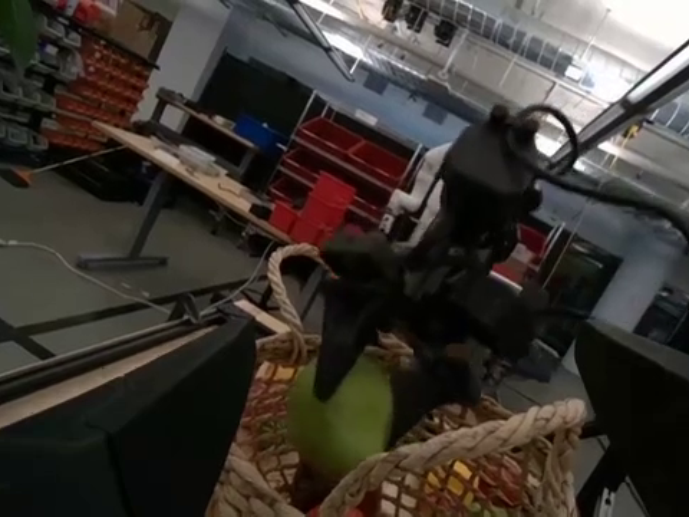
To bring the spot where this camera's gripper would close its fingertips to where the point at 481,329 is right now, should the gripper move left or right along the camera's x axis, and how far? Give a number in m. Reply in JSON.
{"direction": "right", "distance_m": 0.077}

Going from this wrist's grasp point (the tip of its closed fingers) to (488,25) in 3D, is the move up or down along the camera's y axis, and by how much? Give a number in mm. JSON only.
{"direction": "up", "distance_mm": 1826}

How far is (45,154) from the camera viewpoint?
12.502 feet

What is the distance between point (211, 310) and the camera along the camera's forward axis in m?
0.884

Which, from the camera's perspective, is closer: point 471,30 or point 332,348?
point 332,348

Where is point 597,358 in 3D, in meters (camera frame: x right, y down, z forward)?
(0.054, 0.021, 0.094)

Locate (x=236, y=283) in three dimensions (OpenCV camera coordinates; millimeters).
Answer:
(-811, 191, 3598)

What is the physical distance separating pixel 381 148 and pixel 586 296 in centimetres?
262.4

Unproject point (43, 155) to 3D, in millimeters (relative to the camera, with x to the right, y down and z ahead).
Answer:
(-2341, -802, 3811)

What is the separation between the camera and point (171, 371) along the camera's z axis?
0.079 m

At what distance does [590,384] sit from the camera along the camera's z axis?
9.6 centimetres

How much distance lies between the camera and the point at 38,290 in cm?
234.6

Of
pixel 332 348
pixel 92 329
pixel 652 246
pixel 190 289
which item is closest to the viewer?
pixel 332 348

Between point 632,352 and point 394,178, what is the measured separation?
3515 millimetres

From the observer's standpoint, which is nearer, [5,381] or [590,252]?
[5,381]

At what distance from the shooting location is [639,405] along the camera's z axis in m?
0.080

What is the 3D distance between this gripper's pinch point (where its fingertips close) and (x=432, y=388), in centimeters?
25.3

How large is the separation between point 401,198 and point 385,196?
3.630ft

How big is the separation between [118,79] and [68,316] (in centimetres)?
251.4

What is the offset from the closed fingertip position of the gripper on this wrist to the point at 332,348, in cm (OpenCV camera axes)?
(-2.6, 3.8, 19.4)

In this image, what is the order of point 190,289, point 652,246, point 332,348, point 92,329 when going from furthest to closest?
1. point 652,246
2. point 190,289
3. point 92,329
4. point 332,348

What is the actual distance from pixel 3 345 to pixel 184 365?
225.3cm

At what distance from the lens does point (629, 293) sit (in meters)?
4.395

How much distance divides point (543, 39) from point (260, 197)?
2.415 metres

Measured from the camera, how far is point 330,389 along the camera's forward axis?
296 mm

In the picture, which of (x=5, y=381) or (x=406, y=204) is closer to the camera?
(x=5, y=381)

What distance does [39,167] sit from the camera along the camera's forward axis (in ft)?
12.519
